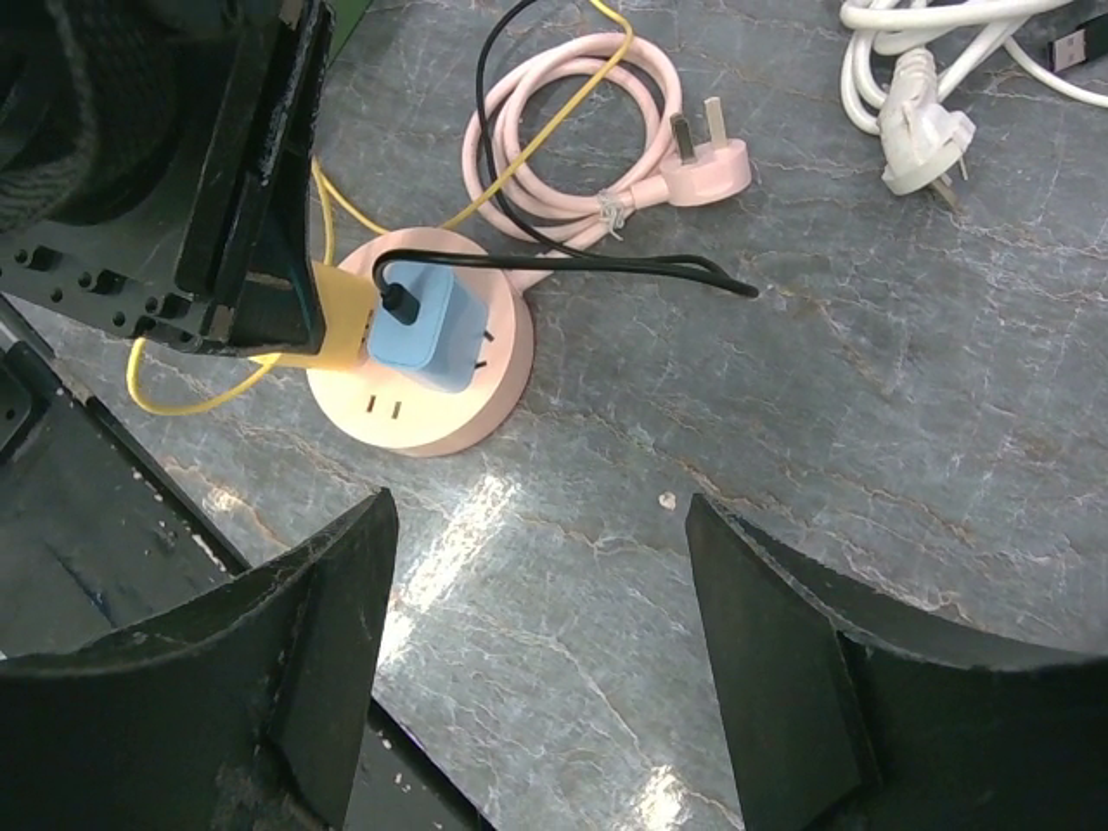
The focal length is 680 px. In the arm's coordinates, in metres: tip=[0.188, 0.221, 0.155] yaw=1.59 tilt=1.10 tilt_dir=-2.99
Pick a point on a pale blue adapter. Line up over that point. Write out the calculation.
Pale blue adapter: pixel (437, 350)
Where the gripper would land: (629, 538)
Offset right in the image ≈ -0.059 m
Offset up in the image ≈ 0.065 m
Image right, in the arm's axes = (cos(yaw), sin(yaw)) = (cos(1.59), sin(1.59)) = (-0.019, 1.000)
Image up, in the arm's axes = (-sin(yaw), cos(yaw)) = (-1.000, -0.019)
Move = offset right × image right + offset up × image up = -0.059 × (-0.019, 1.000) + 0.065 × (-1.000, -0.019) = (-0.064, -0.060) m
Goal = tip + move = (0.188, 0.221) + (-0.064, -0.060) = (0.124, 0.161) m
Length of the move = √((-0.064)² + (-0.060)²) = 0.088 m
Already lined up (within 0.02 m)? 0.088 ≥ 0.02, so no
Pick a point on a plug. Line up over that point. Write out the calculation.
Plug: pixel (925, 137)
Where the gripper would land: (629, 538)
Offset right in the image ≈ 0.122 m
Offset up in the image ≈ 0.145 m
Image right, in the arm's axes = (cos(yaw), sin(yaw)) = (cos(1.59), sin(1.59)) = (-0.019, 1.000)
Image up, in the arm's axes = (-sin(yaw), cos(yaw)) = (-1.000, -0.019)
Move = offset right × image right + offset up × image up = 0.122 × (-0.019, 1.000) + 0.145 × (-1.000, -0.019) = (-0.147, 0.119) m
Goal = tip + move = (0.188, 0.221) + (-0.147, 0.119) = (0.041, 0.340) m
Length of the move = √((-0.147)² + 0.119²) = 0.189 m
Already lined up (within 0.02 m)? 0.189 ≥ 0.02, so no
